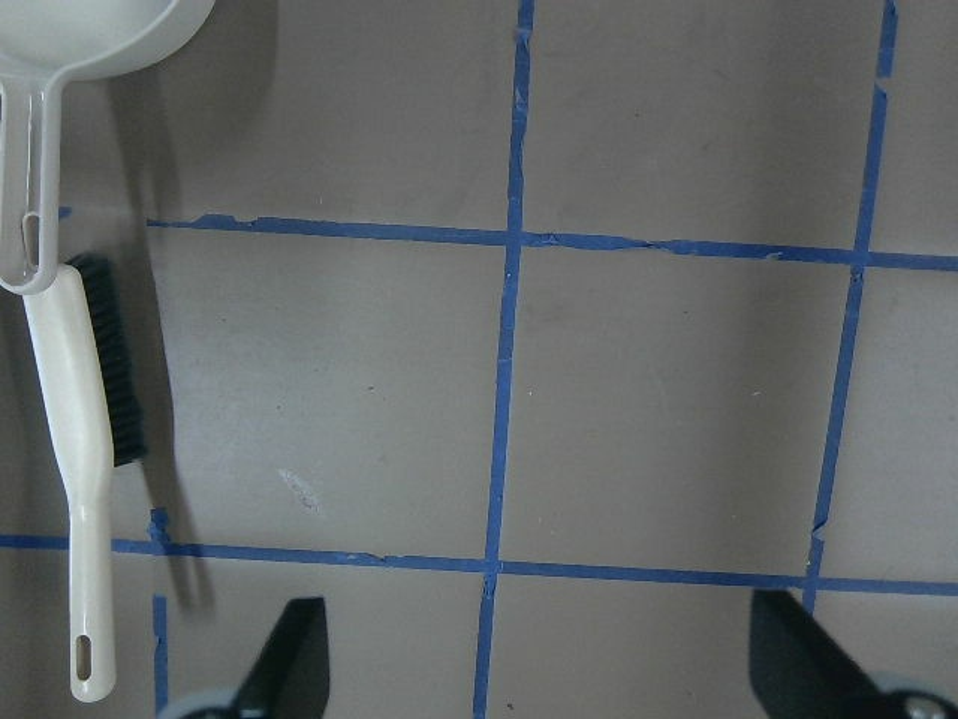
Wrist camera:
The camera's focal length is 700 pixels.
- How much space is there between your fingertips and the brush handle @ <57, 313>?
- About 39.4 centimeters from the brush handle @ <57, 313>.
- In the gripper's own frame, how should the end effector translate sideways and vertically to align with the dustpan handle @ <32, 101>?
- It's 27.2 centimeters to the left and 17.9 centimeters up in the gripper's frame.
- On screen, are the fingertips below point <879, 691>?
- No.
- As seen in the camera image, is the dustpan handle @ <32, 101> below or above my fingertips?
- In the camera image, the dustpan handle @ <32, 101> is above the fingertips.
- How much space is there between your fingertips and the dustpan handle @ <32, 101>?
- About 41.5 centimeters from the dustpan handle @ <32, 101>.
